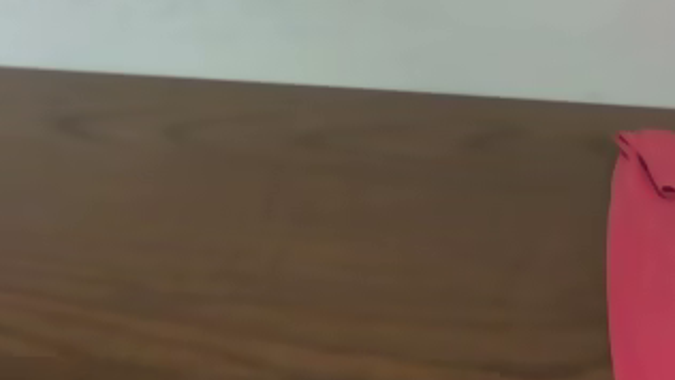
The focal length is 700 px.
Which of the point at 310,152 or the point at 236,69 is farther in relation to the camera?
the point at 236,69

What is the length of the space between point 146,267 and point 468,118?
0.277m

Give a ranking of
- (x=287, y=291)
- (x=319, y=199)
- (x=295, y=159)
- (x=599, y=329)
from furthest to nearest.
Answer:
(x=295, y=159) > (x=319, y=199) > (x=287, y=291) > (x=599, y=329)

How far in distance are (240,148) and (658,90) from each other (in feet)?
1.112

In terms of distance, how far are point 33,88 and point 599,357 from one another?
520mm

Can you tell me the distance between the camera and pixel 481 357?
0.330 metres

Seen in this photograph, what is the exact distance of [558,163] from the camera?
0.485 m

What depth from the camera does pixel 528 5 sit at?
0.534 meters

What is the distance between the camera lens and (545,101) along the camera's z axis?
1.875ft

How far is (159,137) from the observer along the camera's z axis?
1.769 feet

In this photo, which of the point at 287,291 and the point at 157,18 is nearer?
the point at 287,291

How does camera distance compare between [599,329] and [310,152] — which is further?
[310,152]

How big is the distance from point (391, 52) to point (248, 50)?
0.409ft

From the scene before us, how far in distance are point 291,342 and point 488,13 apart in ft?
1.072

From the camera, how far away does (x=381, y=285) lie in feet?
1.249

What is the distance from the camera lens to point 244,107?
58.0cm

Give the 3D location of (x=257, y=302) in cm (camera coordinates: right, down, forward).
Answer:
(-4.1, 5.9, 37.4)

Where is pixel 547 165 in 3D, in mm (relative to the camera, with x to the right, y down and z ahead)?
(151, -18, 482)

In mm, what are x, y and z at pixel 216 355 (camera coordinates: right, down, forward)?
(-56, 79, 342)

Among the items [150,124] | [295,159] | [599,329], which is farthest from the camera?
[150,124]

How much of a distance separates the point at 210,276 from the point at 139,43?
0.311m

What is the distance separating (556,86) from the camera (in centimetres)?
56.2

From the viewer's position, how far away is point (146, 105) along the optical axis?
589mm
